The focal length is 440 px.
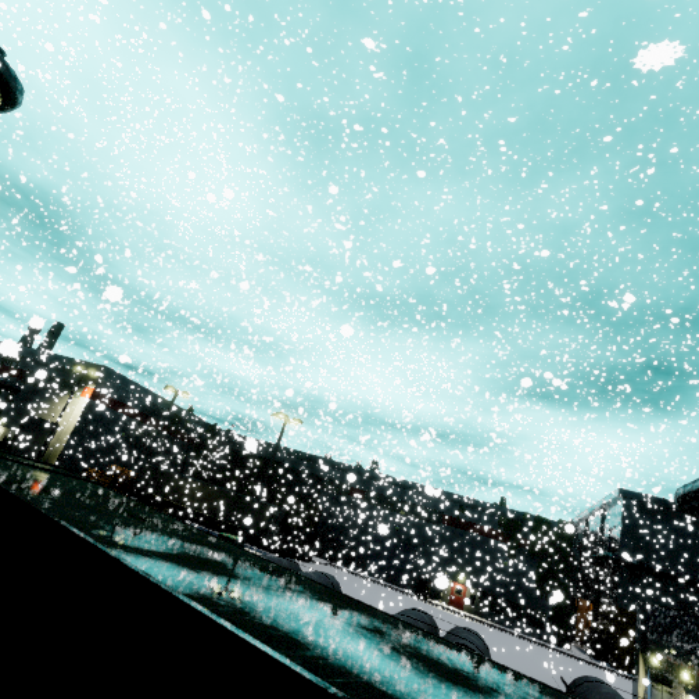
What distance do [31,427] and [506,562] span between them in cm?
4940

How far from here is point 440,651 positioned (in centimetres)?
253

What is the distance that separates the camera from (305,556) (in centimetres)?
4318

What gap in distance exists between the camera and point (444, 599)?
46.2 metres

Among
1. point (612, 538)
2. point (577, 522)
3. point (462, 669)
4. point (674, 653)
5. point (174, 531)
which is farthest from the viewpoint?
point (577, 522)

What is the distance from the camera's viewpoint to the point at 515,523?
4752cm

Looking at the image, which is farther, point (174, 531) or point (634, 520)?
point (634, 520)

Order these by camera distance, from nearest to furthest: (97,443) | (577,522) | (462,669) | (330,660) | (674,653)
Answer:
(330,660) < (462,669) < (674,653) < (97,443) < (577,522)

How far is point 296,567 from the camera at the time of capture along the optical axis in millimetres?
9151

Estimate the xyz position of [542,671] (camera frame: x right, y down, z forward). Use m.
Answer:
(11.56, 19.45, 27.62)

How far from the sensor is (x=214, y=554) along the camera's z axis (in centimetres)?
318

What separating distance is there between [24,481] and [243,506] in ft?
129

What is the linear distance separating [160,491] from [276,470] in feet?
37.5

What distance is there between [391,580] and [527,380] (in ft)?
157

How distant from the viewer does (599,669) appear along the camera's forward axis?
128 ft

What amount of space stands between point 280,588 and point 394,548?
5161cm

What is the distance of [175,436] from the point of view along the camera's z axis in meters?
53.7

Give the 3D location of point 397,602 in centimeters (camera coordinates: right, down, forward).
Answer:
(378, 2068, 3674)

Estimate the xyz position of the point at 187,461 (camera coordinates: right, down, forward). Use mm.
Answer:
(-21058, 14454, 56571)

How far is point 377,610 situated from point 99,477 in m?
40.4

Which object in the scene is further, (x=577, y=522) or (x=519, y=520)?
(x=577, y=522)

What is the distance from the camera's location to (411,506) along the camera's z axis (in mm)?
51035

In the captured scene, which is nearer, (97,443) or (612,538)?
(97,443)
